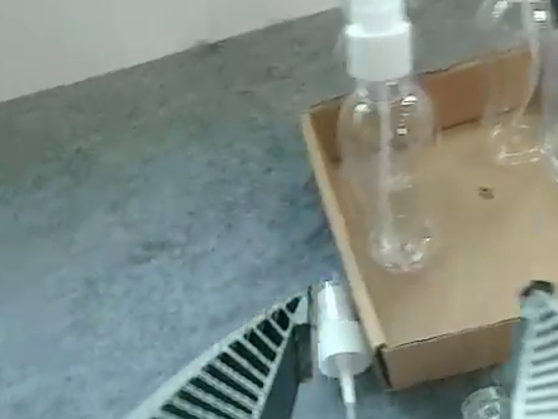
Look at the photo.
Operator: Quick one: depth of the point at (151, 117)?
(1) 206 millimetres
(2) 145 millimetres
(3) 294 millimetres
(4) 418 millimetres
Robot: (4)
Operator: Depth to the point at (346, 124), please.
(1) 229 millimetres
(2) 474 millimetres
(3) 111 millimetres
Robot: (1)
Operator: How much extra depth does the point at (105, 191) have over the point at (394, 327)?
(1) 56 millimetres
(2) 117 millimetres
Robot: (2)
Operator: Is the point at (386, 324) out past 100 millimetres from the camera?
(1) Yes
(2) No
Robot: (1)
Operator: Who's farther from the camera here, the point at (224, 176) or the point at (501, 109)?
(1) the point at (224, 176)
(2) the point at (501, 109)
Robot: (1)
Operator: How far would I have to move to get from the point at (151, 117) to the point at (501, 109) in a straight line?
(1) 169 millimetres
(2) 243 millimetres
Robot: (2)
